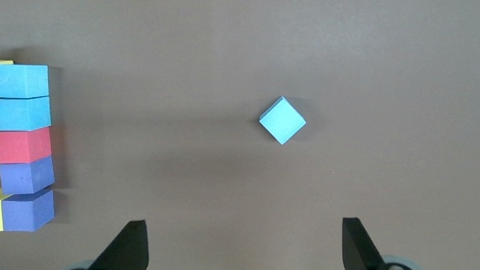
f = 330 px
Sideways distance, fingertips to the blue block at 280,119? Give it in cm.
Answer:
Approximately 3.9 centimeters right.
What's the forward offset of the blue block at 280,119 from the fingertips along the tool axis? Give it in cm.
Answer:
42.8 centimeters forward.
